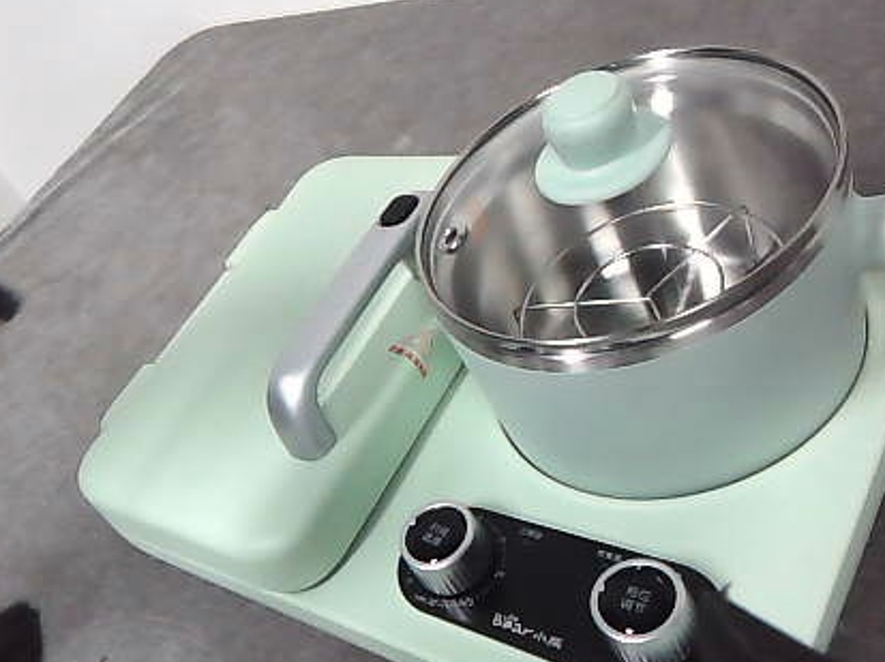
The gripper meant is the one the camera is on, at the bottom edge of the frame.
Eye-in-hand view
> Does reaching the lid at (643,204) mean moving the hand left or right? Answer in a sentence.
In the photo, the lid at (643,204) is found to the right of the gripper.
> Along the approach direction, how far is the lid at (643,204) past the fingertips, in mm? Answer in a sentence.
The fingertips would draw even with the lid at (643,204) after a forward move of 252 millimeters.
